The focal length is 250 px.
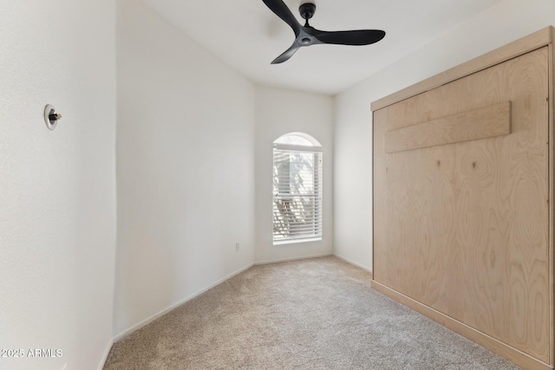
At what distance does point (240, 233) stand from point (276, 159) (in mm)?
1298

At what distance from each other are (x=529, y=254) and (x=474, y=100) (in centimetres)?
114

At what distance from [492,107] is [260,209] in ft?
9.45

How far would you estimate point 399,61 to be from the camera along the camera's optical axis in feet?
10.2

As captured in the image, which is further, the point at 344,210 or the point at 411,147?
the point at 344,210

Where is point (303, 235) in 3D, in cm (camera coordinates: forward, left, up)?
(421, -43, -84)

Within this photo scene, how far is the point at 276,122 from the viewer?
3963 millimetres

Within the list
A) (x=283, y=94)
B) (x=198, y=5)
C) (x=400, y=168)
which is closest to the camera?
(x=198, y=5)

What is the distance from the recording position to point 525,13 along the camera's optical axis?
1989 millimetres

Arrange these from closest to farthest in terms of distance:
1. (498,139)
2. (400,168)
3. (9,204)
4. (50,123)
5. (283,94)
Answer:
(9,204), (50,123), (498,139), (400,168), (283,94)

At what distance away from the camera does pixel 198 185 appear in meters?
2.75

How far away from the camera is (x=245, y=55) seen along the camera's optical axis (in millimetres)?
3016

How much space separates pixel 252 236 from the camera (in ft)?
12.4

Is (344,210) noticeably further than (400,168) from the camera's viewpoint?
Yes

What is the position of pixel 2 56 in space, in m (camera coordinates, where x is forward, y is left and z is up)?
(0.75, 0.82, 0.38)

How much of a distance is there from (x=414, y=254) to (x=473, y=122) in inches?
49.0

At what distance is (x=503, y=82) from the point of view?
5.73ft

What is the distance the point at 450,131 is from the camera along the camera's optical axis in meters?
2.06

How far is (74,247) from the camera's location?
1.25 meters

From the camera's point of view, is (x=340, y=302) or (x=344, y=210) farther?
(x=344, y=210)

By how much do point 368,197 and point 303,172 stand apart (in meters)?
1.12

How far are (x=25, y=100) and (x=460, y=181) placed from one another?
2602mm

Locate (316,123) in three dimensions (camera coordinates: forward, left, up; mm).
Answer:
(4242, -665, 1038)
